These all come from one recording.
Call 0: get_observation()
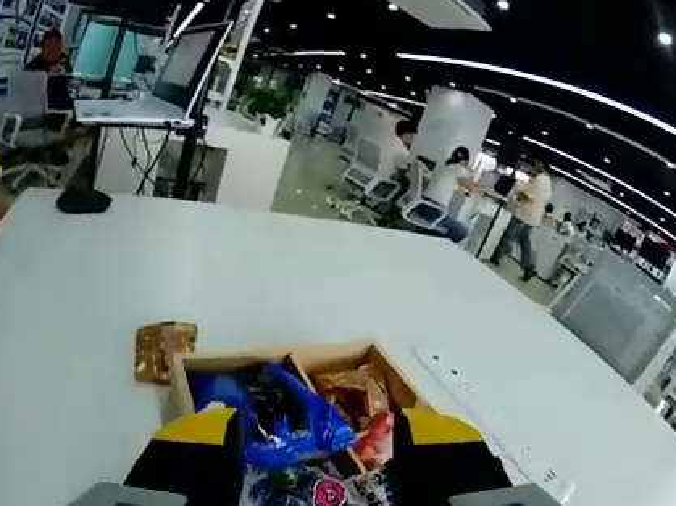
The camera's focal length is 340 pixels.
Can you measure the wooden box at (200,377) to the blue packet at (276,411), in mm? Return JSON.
{"answer_mm": 81}
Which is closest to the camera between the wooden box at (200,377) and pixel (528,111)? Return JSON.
{"answer": "wooden box at (200,377)"}
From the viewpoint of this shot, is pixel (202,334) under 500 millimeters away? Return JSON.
{"answer": true}
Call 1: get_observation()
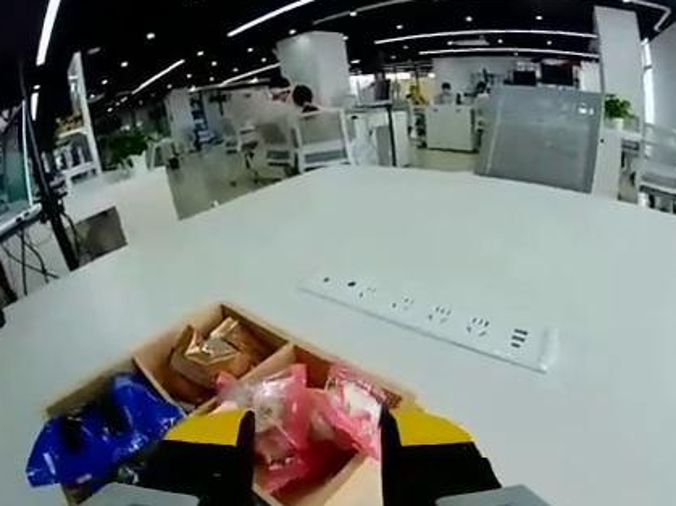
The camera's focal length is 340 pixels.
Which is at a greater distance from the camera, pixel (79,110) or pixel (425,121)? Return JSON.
{"answer": "pixel (425,121)"}
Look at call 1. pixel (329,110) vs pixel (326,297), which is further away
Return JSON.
{"answer": "pixel (329,110)"}
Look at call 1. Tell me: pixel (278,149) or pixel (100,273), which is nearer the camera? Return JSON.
{"answer": "pixel (100,273)"}
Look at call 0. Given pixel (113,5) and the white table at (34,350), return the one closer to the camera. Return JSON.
{"answer": "white table at (34,350)"}
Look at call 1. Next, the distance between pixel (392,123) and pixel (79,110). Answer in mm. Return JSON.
{"answer_mm": 3167}
